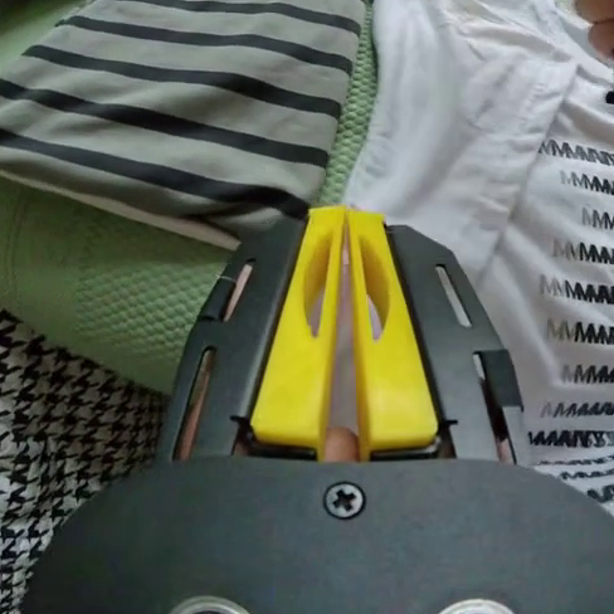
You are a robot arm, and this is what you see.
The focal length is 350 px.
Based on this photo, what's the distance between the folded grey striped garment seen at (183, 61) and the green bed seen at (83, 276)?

roughly 17.8 cm

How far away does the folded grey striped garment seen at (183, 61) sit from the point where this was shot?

roughly 21.4 cm

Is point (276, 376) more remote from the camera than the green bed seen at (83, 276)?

no

